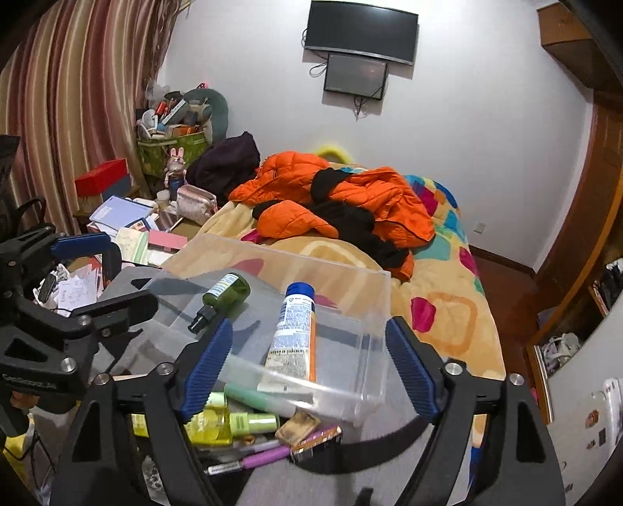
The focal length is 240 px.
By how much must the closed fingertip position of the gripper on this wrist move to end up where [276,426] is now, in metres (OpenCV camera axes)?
(-0.029, 0.115, 0.049)

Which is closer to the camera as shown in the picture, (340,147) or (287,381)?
(287,381)

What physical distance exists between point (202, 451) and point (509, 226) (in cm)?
232.8

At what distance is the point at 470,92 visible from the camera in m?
1.07

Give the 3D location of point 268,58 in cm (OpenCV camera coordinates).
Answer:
(-28.6, -146.6, 129.9)

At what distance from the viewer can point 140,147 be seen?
1447 mm

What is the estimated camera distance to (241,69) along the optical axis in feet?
4.51

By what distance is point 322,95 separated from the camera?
4.629 feet

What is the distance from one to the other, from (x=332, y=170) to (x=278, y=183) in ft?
0.59

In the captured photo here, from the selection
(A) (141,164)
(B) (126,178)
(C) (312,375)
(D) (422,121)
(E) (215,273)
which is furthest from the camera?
(A) (141,164)

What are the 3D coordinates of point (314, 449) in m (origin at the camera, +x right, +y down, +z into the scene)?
(0.007, 0.180, 0.174)

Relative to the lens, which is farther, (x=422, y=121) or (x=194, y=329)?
(x=422, y=121)

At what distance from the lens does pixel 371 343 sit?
0.895ft

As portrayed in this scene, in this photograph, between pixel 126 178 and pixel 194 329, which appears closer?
pixel 194 329

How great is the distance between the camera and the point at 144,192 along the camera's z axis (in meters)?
1.60

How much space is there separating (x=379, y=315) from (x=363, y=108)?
1.62 m

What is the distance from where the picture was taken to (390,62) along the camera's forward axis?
3.728 ft

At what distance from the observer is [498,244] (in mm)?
1637

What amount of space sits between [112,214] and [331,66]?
4.981 ft

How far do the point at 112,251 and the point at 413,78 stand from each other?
187.2cm

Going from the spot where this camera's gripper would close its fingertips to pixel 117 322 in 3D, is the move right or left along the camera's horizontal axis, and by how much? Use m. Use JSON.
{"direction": "left", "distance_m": 0.093}

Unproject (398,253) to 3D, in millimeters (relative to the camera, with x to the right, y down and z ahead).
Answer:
(246, -12, 619)

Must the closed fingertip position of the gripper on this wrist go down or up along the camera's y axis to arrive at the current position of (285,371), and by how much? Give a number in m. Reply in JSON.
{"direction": "down", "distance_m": 0.077}

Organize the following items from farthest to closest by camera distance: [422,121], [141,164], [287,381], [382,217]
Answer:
[141,164] > [422,121] > [382,217] > [287,381]

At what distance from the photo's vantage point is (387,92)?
4.202ft

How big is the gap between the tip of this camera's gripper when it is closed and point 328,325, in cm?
17.9

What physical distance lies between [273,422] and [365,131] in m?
1.74
